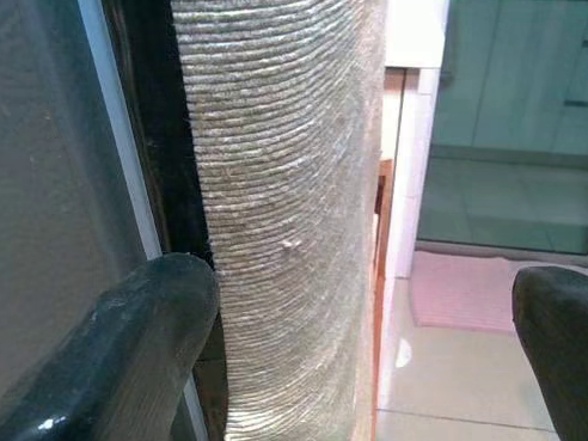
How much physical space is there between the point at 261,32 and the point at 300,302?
2.55 inches

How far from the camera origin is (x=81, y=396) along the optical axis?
58 millimetres

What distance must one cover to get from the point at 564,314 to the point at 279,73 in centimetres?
6.7

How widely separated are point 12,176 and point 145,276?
0.044 metres

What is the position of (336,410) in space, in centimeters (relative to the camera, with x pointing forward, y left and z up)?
(15.9, -1.4, -6.4)

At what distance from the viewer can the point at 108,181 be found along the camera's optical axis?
109 mm

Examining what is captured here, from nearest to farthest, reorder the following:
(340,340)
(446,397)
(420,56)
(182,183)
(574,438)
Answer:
(574,438) → (182,183) → (340,340) → (420,56) → (446,397)

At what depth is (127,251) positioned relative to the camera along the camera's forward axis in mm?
119

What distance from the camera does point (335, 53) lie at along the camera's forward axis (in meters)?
0.105

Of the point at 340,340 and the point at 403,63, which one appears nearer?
the point at 340,340

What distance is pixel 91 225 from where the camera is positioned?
4.50 inches

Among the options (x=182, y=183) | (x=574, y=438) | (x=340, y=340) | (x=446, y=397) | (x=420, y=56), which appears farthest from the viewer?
(x=446, y=397)

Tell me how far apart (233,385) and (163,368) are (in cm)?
5.3

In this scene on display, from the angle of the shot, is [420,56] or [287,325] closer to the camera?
[287,325]

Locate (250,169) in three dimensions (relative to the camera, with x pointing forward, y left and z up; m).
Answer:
(0.096, 0.008, 0.010)

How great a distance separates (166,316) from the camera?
78 millimetres

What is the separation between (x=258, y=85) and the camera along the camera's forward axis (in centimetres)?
9.0

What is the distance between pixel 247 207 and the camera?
0.100m

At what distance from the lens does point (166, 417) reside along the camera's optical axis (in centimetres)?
7.8

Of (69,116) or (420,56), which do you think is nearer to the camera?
(69,116)

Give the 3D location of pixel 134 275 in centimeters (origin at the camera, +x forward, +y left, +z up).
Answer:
(8.5, 2.7, -1.0)

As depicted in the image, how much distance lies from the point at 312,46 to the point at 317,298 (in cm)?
6.4
